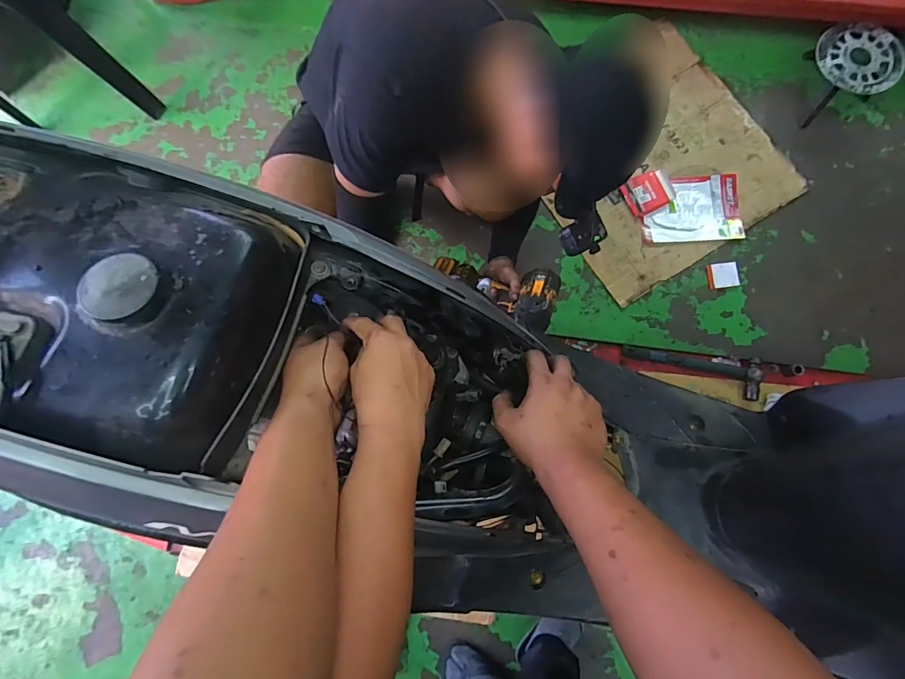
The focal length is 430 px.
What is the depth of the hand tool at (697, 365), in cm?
95.4
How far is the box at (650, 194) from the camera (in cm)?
118.0
